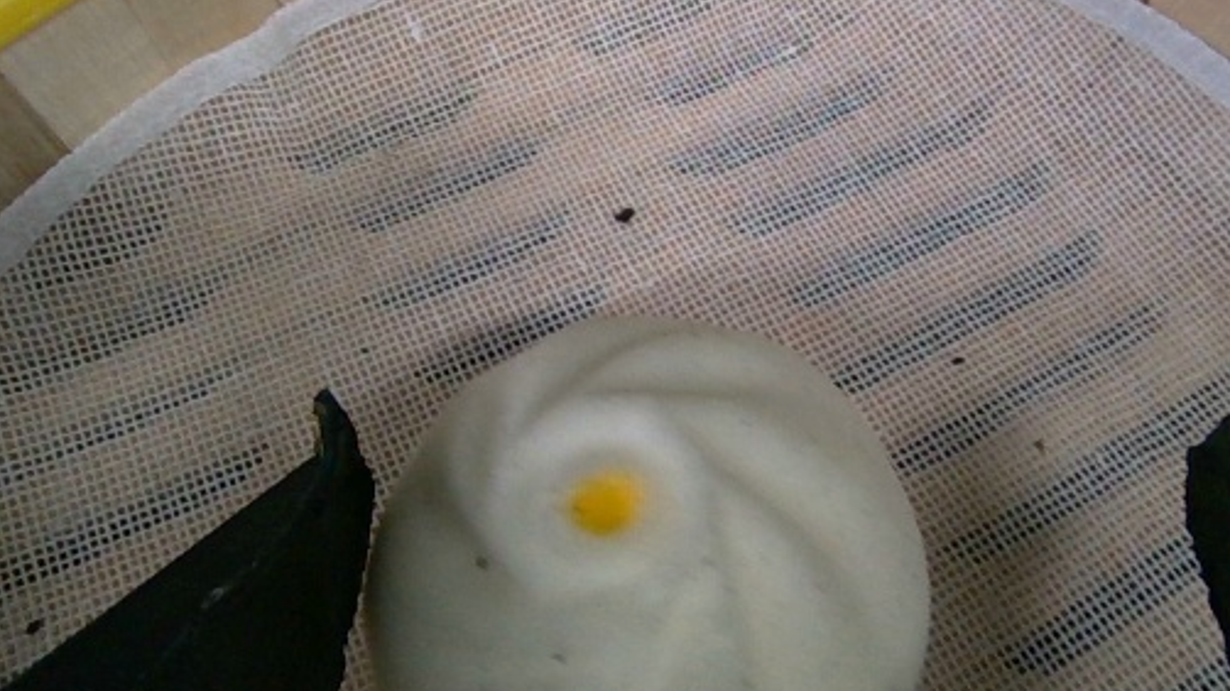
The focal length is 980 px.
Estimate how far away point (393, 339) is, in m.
0.132
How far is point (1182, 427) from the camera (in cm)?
13.2
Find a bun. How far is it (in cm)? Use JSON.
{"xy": [648, 611], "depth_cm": 8.3}
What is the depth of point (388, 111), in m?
0.146
